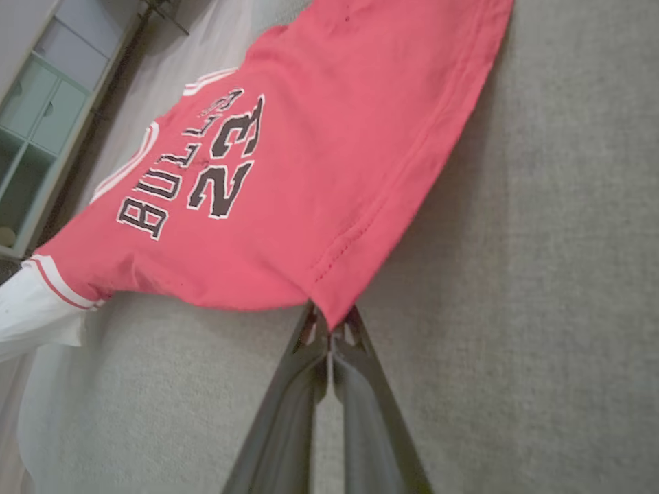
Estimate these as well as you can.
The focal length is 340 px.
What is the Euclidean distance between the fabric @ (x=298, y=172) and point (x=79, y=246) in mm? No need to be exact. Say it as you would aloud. two hundred forty-four millimetres
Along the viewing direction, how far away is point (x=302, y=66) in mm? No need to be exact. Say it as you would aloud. two hundred fifty-two millimetres
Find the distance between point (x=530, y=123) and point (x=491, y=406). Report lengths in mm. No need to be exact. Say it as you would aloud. one hundred seventeen millimetres
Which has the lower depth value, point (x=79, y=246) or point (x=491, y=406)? point (x=491, y=406)
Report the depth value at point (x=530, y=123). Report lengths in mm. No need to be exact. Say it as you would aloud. one hundred forty-eight millimetres
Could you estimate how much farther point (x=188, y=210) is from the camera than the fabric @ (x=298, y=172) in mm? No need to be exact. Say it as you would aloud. fifty-six millimetres
